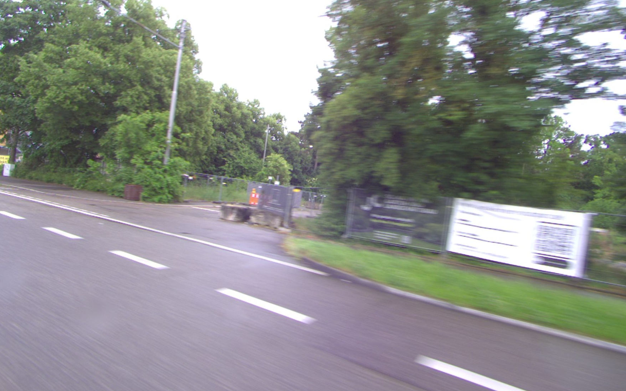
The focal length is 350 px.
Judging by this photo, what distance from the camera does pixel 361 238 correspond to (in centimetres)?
1291

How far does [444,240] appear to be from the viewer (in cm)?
1170

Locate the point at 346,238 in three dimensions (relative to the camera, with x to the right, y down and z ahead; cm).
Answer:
(124, 154, 1308)

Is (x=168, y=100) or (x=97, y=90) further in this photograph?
(x=168, y=100)

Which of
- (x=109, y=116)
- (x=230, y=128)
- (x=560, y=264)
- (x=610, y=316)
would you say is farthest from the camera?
(x=230, y=128)

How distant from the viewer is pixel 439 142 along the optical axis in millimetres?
11137

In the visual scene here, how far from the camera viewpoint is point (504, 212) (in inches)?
430

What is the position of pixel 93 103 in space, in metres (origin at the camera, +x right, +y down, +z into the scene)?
(-14.17, -5.66, 22.26)

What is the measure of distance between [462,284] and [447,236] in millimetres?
4867

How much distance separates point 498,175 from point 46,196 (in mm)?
19144

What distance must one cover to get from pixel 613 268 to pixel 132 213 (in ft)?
61.0

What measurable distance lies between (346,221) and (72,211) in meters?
9.98

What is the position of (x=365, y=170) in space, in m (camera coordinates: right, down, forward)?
(1.74, -0.79, 11.63)

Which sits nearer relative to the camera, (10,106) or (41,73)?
(41,73)

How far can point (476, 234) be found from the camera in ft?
36.9

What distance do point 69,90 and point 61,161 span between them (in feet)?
25.1

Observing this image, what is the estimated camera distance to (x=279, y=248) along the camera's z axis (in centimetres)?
1027

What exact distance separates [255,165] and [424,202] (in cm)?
3763

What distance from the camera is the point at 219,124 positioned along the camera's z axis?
4748cm

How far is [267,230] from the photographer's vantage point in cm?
1495

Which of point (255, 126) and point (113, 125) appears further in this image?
point (255, 126)

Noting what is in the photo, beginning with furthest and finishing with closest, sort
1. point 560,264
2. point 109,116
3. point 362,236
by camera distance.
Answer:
point 109,116 → point 362,236 → point 560,264

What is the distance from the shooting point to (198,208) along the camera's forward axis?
21.2 metres
